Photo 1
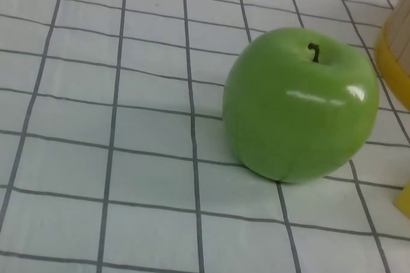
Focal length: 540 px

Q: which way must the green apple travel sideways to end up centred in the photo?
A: Left
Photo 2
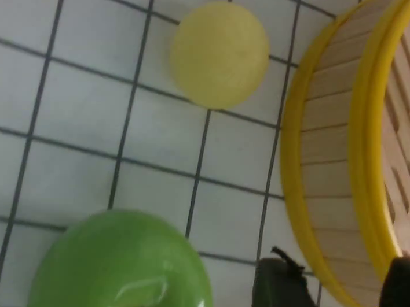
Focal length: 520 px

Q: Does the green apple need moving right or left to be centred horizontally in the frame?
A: Right
